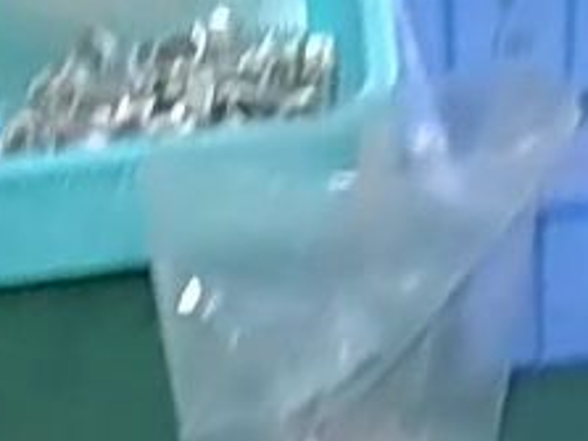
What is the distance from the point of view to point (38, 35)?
0.721 meters

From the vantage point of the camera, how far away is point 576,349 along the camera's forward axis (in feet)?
1.723

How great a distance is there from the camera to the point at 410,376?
497 millimetres

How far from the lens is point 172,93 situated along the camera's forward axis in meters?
0.653

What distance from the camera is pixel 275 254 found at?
1.352 feet

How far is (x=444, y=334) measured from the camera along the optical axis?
49.4cm

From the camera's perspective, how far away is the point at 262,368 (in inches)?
16.70

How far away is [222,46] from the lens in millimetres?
665

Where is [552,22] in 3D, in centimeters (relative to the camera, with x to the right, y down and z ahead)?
(11.5, -8.8, 65.5)

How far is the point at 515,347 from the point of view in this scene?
1.692ft

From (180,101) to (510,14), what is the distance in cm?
14.9

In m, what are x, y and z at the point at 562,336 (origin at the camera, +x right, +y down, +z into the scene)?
(0.096, 0.041, 0.520)

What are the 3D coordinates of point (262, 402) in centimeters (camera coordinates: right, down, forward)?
(-0.9, 5.3, 42.9)
